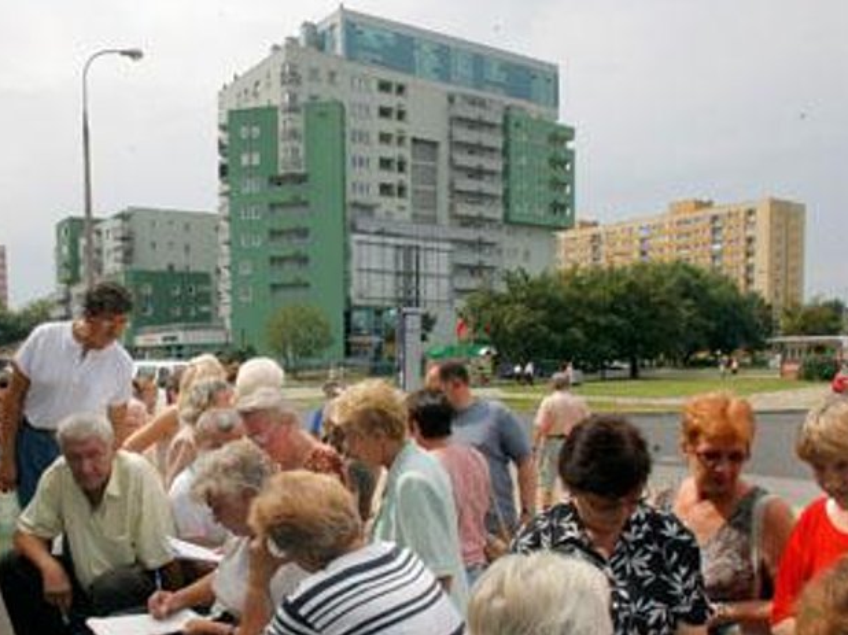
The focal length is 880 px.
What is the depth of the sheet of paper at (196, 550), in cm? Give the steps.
Endpoints: (168, 544), (222, 559)
True size ≈ 27.5 cm
Size in the image = √((222 - 168)² + (559 - 544)²) = 56 px
Distance from the camera = focal length · true size / size in the image = 880 · 27.5 / 56 = 432.1 cm
